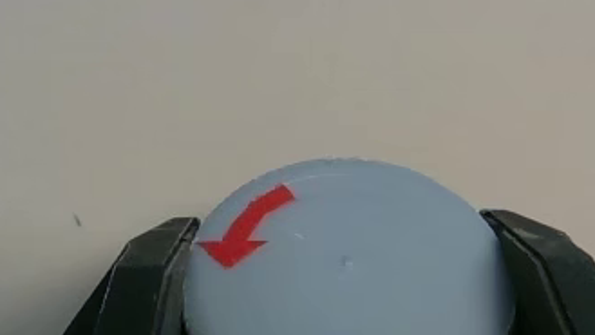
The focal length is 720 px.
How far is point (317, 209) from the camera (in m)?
0.116
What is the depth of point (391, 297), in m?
0.106
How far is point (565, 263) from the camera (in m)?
0.101
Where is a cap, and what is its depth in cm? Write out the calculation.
Pixel: (349, 301)
Endpoints: (185, 308), (509, 308)
Apparent span = 509 - 185 = 324 px
Actual span: about 4.8 cm
Depth = focal length * actual span / apparent span = 720 * 4.8 / 324 = 10.7 cm
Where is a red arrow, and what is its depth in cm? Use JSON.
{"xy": [243, 230], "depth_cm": 11.4}
